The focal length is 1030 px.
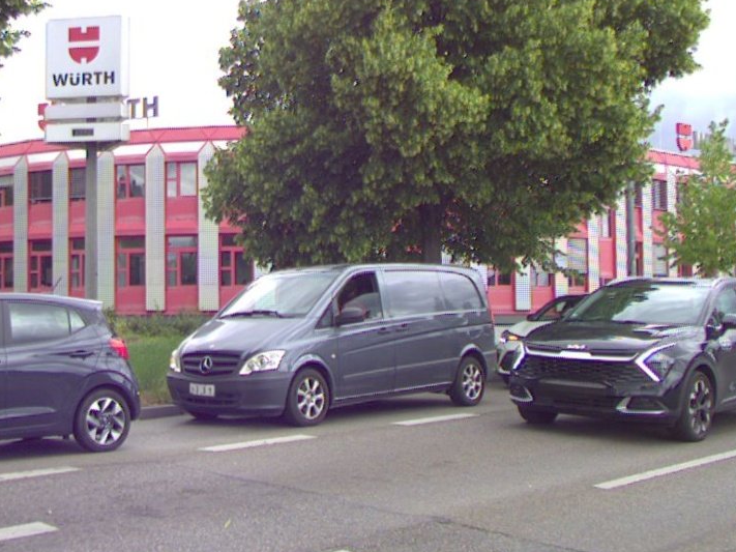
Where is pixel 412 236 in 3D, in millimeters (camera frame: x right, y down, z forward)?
(856, -802, 22417)

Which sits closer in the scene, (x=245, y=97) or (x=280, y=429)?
(x=280, y=429)

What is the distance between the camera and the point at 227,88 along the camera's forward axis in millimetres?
23037

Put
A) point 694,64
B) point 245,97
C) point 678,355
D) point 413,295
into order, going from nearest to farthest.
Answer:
1. point 678,355
2. point 413,295
3. point 694,64
4. point 245,97

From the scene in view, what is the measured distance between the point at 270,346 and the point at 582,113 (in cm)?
937

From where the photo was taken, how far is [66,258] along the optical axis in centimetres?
4036

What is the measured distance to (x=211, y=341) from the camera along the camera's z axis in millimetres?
11887

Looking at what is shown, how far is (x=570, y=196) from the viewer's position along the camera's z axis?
853 inches

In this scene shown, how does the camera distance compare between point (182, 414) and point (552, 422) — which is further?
point (182, 414)

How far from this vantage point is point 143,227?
39.5 meters

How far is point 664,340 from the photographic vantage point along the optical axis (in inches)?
434

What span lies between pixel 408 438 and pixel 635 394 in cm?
229

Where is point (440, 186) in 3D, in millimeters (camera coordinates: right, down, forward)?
(1346, -1699, 21139)

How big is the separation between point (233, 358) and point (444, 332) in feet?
10.5

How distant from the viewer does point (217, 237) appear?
39343mm

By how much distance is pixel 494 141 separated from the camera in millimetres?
18258

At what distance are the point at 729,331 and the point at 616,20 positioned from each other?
10.6 m

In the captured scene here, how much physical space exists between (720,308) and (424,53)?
651 centimetres

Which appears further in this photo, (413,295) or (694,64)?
(694,64)

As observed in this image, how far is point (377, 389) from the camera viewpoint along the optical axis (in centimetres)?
1254

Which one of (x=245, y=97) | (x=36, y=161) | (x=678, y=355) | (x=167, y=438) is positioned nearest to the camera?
(x=167, y=438)

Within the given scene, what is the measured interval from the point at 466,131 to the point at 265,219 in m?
5.36

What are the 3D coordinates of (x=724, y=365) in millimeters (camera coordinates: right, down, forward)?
(3558, 884, 11697)
